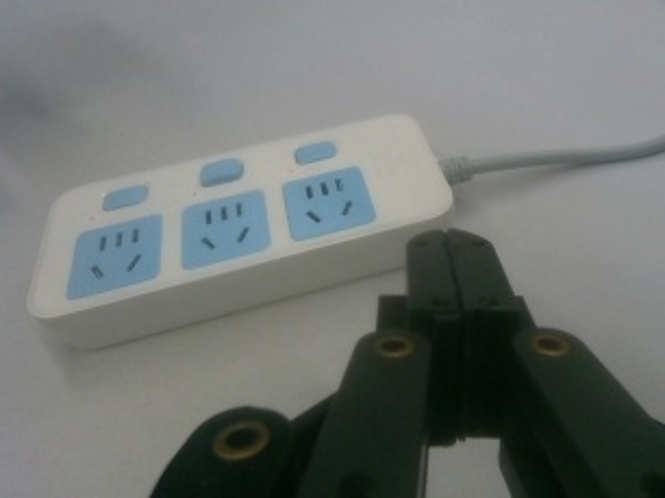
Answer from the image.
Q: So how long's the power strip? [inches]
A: 6.5
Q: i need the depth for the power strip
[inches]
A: 7.3
